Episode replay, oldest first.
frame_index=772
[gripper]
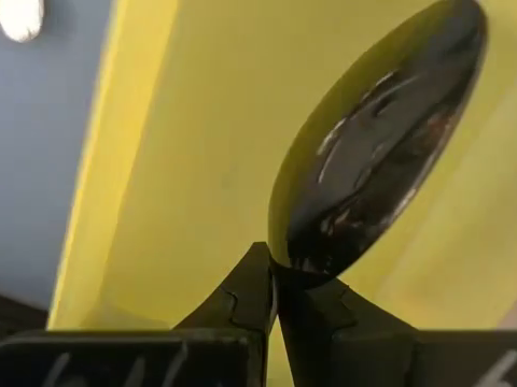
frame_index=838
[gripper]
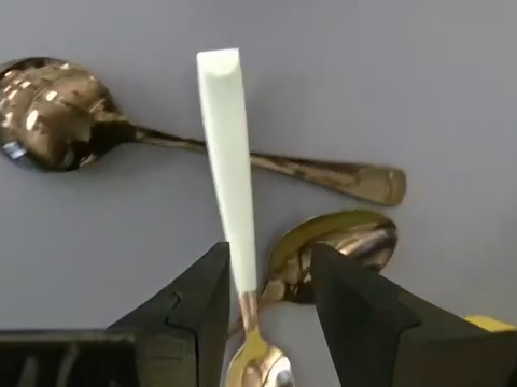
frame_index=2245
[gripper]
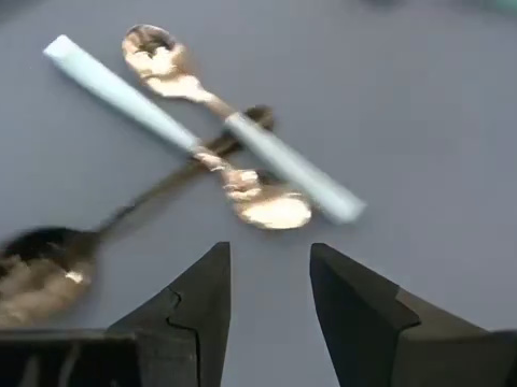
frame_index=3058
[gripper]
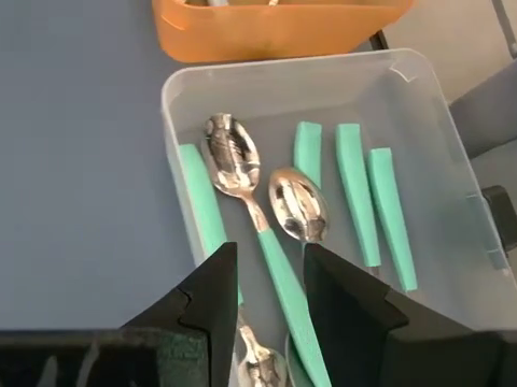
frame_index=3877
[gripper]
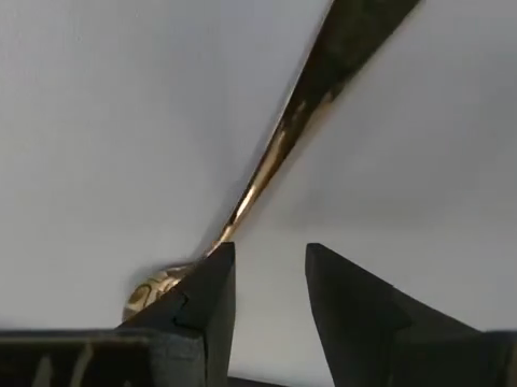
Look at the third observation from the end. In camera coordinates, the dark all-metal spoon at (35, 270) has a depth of 15 cm.
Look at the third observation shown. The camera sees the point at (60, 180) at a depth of 17 cm.
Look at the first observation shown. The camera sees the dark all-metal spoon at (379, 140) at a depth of 7 cm.
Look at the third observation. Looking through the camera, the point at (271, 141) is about 20 cm away.
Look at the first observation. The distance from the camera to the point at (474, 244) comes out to 22 cm.
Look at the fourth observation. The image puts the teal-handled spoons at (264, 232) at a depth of 23 cm.
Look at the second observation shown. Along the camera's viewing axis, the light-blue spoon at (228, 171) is 12 cm out.
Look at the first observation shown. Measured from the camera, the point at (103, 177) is 16 cm away.
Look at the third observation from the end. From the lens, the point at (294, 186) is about 20 cm away.
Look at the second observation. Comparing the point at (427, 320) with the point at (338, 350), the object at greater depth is the point at (338, 350).
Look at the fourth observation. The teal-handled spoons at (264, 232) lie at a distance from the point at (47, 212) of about 13 cm.
